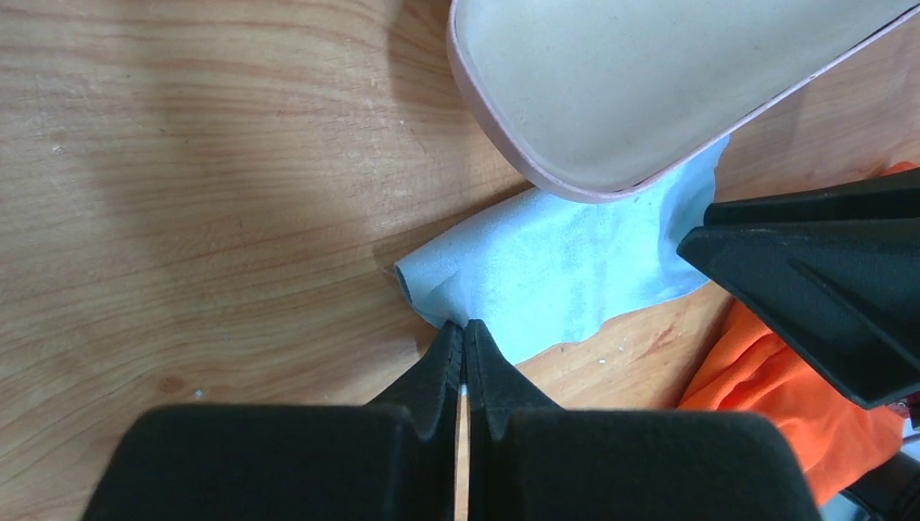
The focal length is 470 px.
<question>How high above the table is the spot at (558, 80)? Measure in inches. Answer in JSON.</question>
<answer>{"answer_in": 0.7}</answer>
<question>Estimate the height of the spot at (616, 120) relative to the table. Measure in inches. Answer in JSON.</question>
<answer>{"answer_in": 1.1}</answer>
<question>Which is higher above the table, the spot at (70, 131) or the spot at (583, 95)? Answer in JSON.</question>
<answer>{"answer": "spot at (583, 95)"}</answer>
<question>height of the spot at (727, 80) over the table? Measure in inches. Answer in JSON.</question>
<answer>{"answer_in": 1.3}</answer>
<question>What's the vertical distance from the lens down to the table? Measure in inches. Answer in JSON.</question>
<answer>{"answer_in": 4.4}</answer>
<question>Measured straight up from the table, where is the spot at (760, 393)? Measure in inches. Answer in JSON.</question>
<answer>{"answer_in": 1.3}</answer>
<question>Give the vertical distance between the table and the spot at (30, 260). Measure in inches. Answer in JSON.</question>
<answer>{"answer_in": 0.0}</answer>
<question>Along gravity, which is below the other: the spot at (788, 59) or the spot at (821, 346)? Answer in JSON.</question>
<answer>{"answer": "spot at (788, 59)"}</answer>
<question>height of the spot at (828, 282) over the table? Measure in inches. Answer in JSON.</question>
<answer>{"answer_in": 2.2}</answer>
